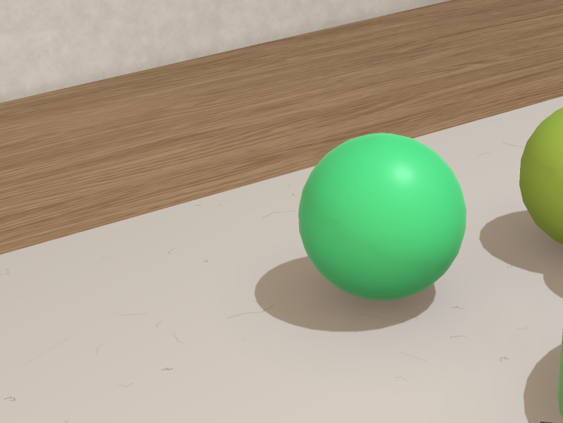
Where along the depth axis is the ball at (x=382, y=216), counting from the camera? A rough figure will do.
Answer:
Roughly 12in.
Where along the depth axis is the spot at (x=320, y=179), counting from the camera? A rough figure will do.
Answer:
Roughly 12in.
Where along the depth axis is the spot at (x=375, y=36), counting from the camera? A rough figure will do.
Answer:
Roughly 153in.
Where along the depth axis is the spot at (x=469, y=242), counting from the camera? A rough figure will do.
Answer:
Roughly 14in.
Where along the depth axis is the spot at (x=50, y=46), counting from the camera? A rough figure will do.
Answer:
Roughly 130in.
